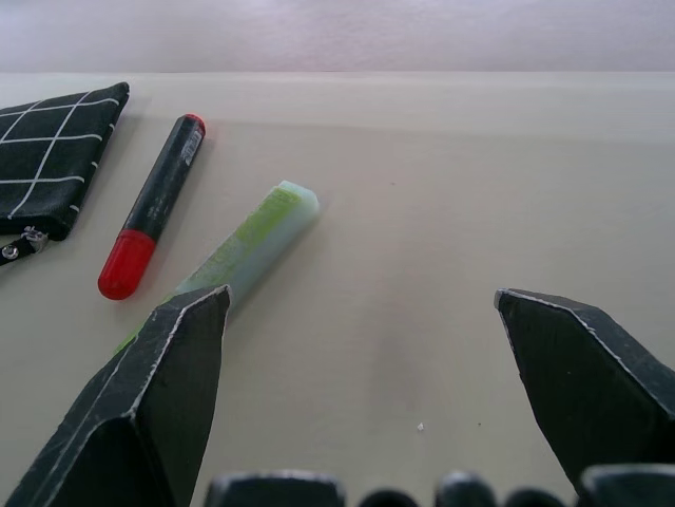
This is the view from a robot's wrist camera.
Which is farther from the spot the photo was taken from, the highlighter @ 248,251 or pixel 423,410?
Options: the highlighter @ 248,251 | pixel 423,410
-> the highlighter @ 248,251
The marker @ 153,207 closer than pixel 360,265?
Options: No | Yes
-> No
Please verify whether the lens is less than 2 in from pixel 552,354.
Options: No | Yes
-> No
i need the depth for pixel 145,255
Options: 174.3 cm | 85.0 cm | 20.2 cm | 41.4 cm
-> 20.2 cm
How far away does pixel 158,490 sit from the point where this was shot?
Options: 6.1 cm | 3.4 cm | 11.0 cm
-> 6.1 cm
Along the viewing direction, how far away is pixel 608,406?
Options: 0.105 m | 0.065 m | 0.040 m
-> 0.065 m
